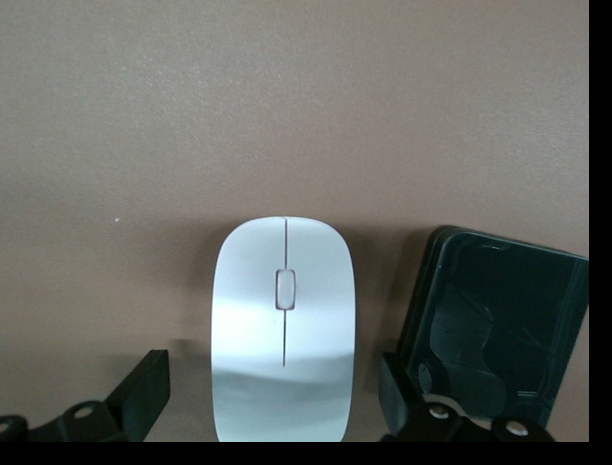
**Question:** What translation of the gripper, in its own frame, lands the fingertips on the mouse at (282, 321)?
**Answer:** The move is 0.005 m right, 0.025 m up and 0.018 m back.

